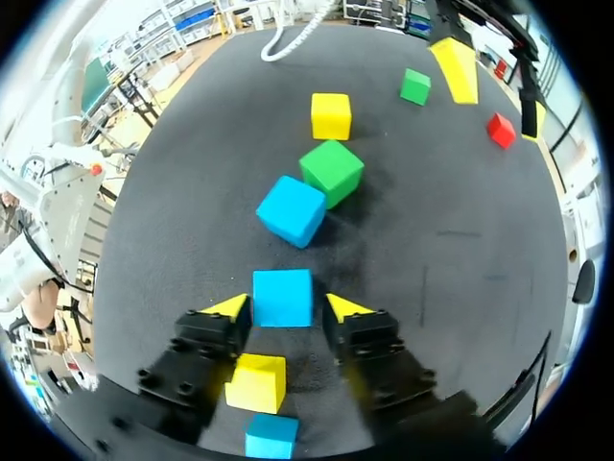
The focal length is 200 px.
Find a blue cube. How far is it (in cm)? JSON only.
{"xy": [283, 295], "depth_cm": 9.8}
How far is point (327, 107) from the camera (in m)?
0.14
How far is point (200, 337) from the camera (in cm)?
6.3
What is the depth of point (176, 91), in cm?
172.5
